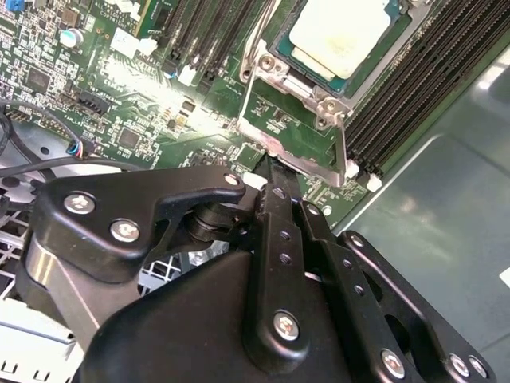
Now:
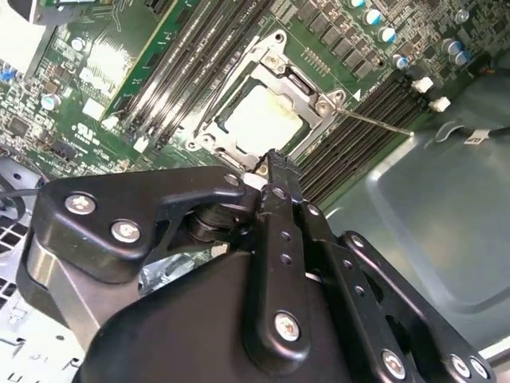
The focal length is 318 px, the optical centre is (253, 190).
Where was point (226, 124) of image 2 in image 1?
[291, 36]
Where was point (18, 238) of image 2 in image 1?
hidden
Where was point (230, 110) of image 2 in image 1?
[294, 16]
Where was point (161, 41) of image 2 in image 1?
out of view
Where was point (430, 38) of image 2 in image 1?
out of view
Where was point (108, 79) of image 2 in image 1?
out of view
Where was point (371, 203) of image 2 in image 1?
[490, 115]
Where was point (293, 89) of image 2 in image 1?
out of view
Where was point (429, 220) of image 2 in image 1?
out of view
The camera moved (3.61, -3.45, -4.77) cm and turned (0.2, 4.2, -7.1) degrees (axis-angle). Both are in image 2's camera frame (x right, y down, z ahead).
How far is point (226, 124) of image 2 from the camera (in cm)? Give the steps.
Same point in image 1: (291, 36)
Lens distortion: small
Corrected for the turn = (291, 36) rotated by (-0.2, -4.2, 7.1) degrees = (286, 43)
Disparity in y = 43 − 124 = -81 px
Pixels from centre = 43 − 190 = -147 px
Depth = (focal length × move down − pixels from centre × move ahead) ÷ disparity = (318 × (-3.45) − (-147) × (-4.77)) ÷ (-81) = (-1097.1 − 701.19) ÷ (-81) = -1798.29 ÷ (-81) = 22.2 cm
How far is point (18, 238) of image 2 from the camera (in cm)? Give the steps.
Same point in image 1: hidden, so can't triangulate
Depth ≈ 26.2 cm
